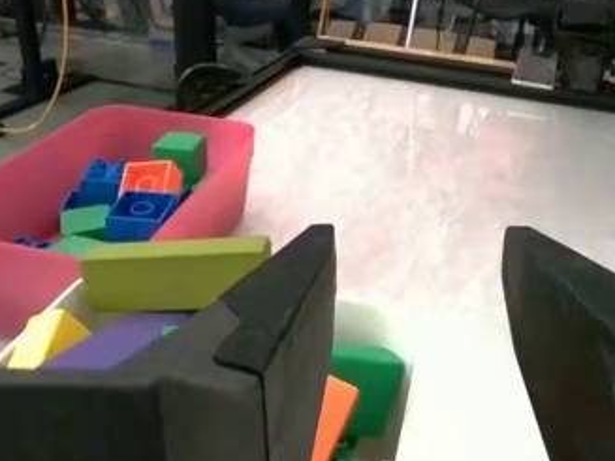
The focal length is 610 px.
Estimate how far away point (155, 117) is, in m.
0.461
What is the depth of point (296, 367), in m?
0.073
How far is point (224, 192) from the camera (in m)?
0.390
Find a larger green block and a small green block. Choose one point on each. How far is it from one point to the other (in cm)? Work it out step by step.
Larger green block: at (166, 275), depth ≈ 23.7 cm
Small green block: at (367, 365), depth ≈ 22.8 cm
Gap across the image ≈ 8.4 cm
Depth gap = 23.7 - 22.8 = 0.9 cm
Straight-line distance = √(gap across the image² + depth gap²) = √(8.4² + 0.9²) = 8.4 cm
